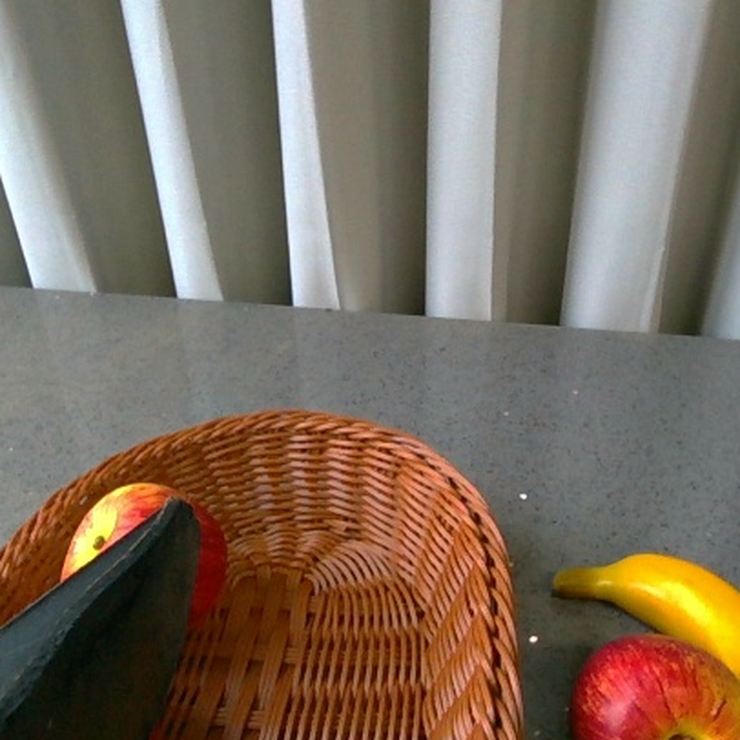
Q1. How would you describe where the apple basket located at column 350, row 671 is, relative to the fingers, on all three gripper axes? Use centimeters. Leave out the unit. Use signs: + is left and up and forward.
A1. 4.2, -22.8, 15.2

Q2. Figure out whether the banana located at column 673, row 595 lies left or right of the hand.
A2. right

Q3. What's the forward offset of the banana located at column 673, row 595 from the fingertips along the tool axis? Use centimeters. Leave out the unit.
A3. 18.5

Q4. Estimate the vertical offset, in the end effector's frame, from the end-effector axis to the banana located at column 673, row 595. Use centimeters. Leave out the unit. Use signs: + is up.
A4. -21.2

